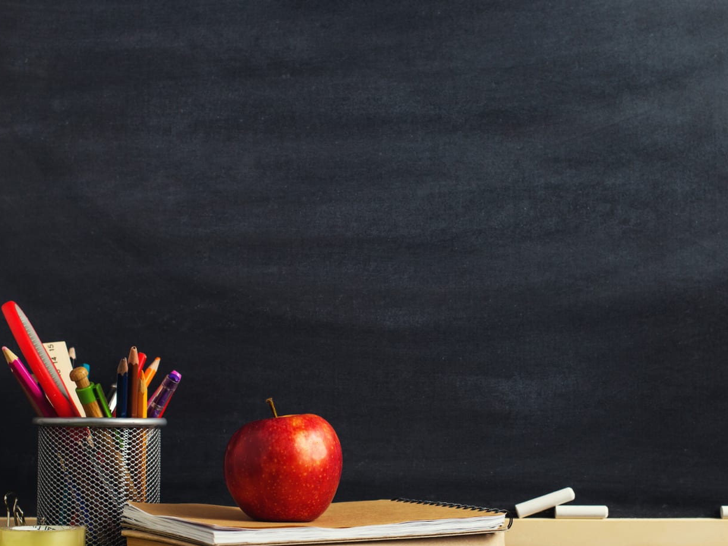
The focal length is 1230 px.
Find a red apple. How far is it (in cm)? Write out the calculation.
Pixel: (284, 467)
Endpoints: (226, 482), (342, 453)
Apparent size = √((342 − 226)² + (482 − 453)²) = 120 px
Actual size ≈ 7.5 cm
Depth = focal length × actual size / apparent size = 1230 × 7.5 / 120 = 76.9 cm
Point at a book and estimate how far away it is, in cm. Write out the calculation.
Pixel: (316, 530)
Endpoints: (123, 524), (503, 521)
Apparent size = √((503 − 123)² + (524 − 521)²) = 380 px
Actual size ≈ 23.4 cm
Depth = focal length × actual size / apparent size = 1230 × 23.4 / 380 = 75.7 cm
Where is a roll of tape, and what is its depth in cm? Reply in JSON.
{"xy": [39, 542], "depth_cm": 75.1}
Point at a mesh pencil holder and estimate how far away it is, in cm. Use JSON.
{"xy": [97, 476], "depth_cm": 80.8}
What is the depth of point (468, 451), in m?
0.913
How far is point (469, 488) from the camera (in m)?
0.910
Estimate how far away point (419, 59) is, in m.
0.944
